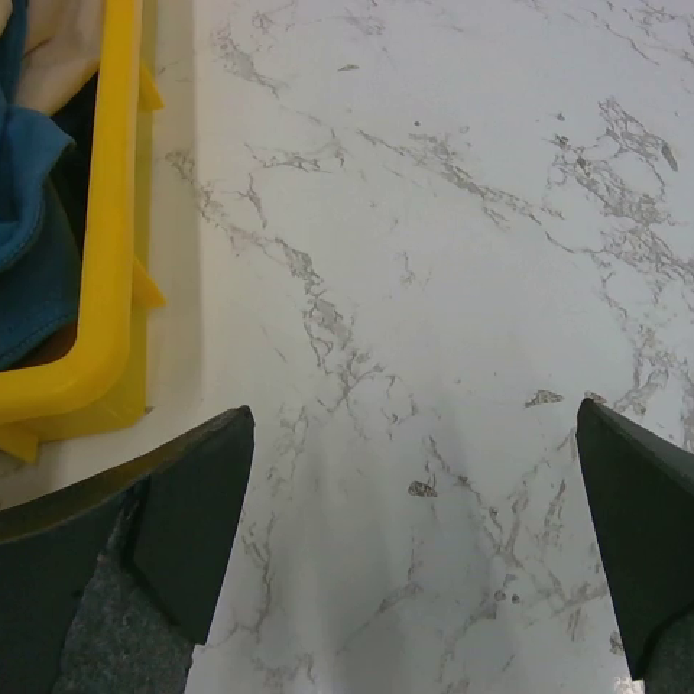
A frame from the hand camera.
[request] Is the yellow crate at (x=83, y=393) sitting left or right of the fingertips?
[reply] left
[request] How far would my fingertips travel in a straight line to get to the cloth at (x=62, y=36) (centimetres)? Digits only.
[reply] 25.1
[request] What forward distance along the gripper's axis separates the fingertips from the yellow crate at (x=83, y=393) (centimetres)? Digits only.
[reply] 1.5
